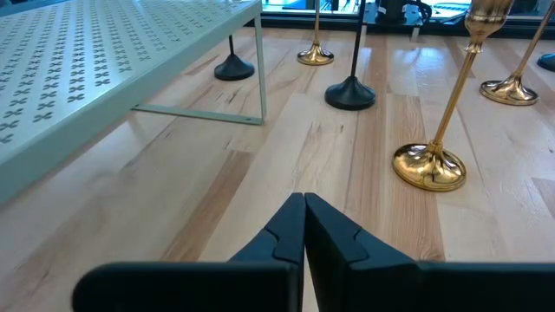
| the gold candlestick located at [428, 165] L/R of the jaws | right |
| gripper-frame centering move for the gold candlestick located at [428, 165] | 13.3 cm to the right, then 4.3 cm down |
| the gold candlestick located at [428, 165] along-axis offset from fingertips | 15.4 cm |
